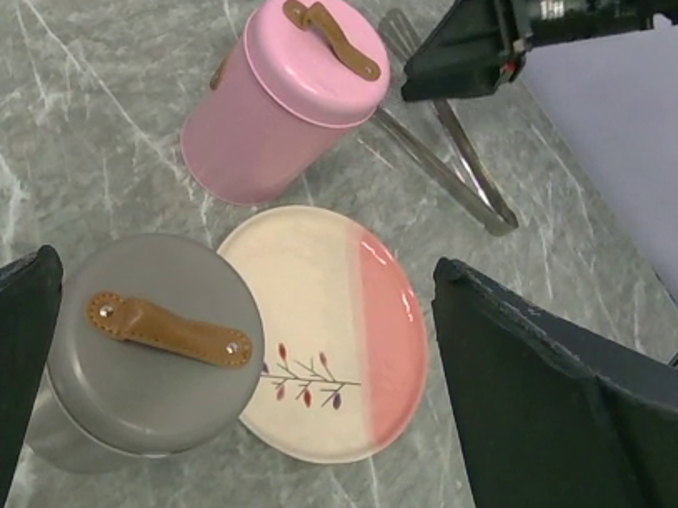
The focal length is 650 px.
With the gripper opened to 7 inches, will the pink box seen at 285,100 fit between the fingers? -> yes
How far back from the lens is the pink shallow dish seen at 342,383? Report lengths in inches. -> around 20.4 inches
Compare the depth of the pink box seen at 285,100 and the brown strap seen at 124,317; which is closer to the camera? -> the brown strap
